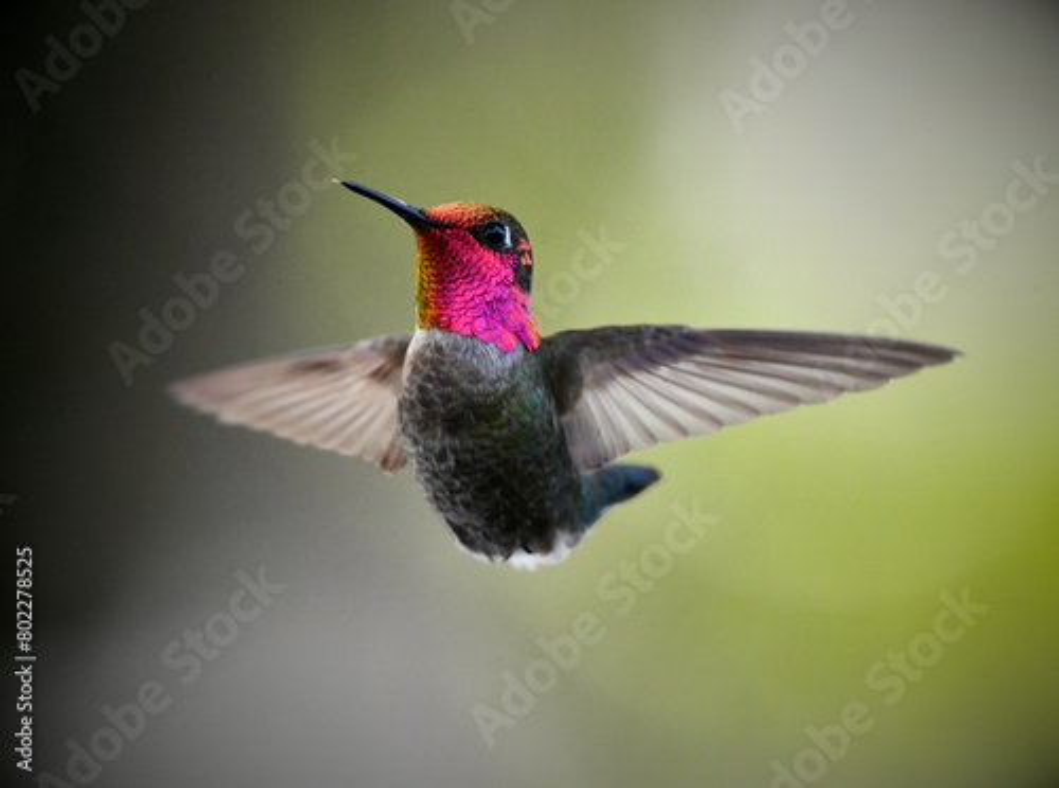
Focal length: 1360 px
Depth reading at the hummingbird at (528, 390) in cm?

In camera coordinates, the hummingbird at (528, 390) has a depth of 18.4 centimeters.

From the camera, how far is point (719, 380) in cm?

The distance from the camera to point (719, 380) is 18.7 centimeters.

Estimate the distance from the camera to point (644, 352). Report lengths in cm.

Measured from the camera, point (644, 352) is 18.9 centimeters away.

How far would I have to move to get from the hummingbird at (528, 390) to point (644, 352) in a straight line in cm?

The vector from the hummingbird at (528, 390) to point (644, 352) has a length of 1.8 centimeters.

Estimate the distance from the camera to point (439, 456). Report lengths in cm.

The range from the camera to point (439, 456) is 17.9 centimeters.

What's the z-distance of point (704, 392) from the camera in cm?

The distance between the camera and point (704, 392) comes out to 18.9 centimeters.

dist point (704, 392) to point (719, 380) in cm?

Taking depth into account, point (704, 392) and point (719, 380) are 0.3 centimeters apart.

